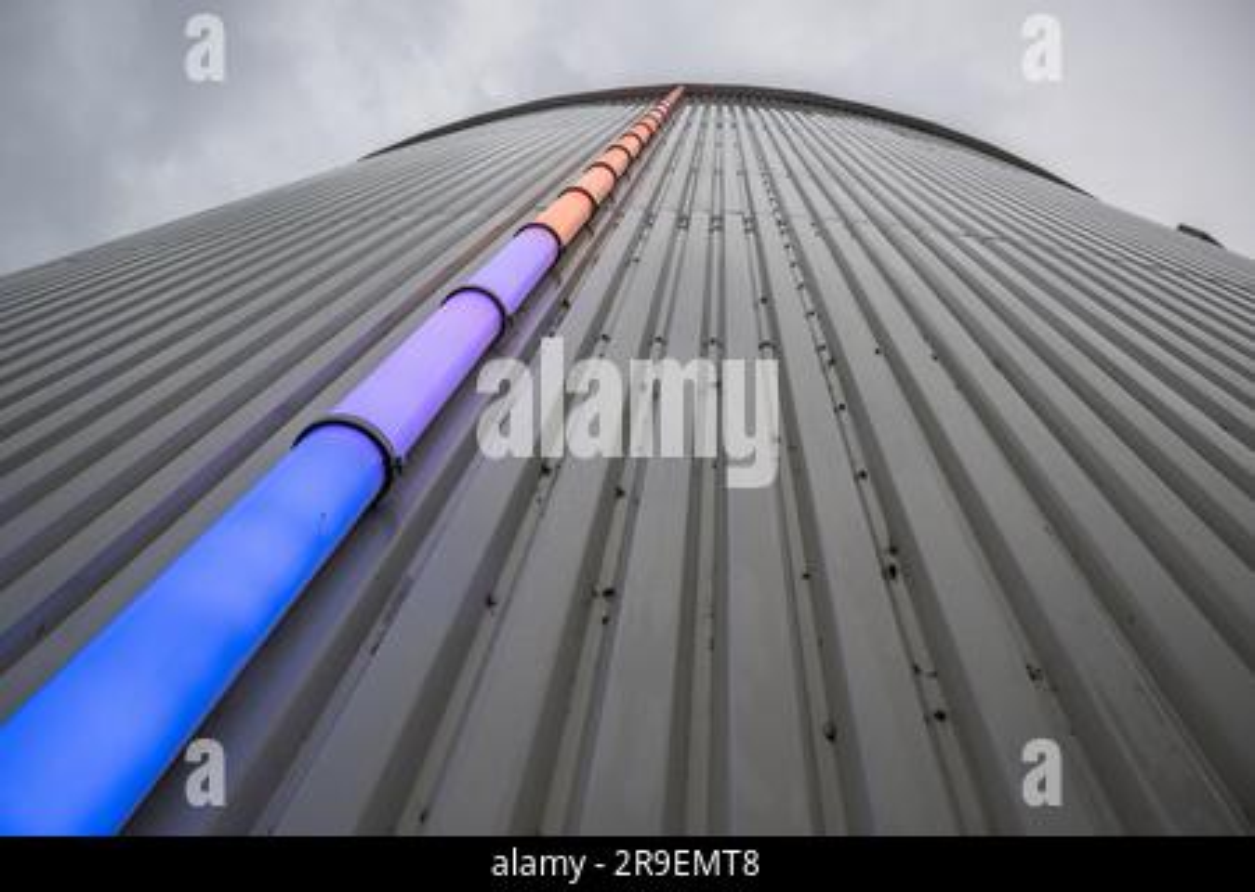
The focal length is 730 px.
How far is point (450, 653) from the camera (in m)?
2.225
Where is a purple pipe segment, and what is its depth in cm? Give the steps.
Position in the image: (425, 369)
Endpoints: (375, 425), (489, 299)
Apparent size = sqrt((489 - 375)^2 + (425 - 299)^2) = 170 px
True size ≈ 65.0 cm
Distance from the camera = focal length * true size / apparent size = 730 * 65.0 / 170 = 279.1 cm
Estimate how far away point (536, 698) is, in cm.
212.1
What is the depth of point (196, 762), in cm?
199.7
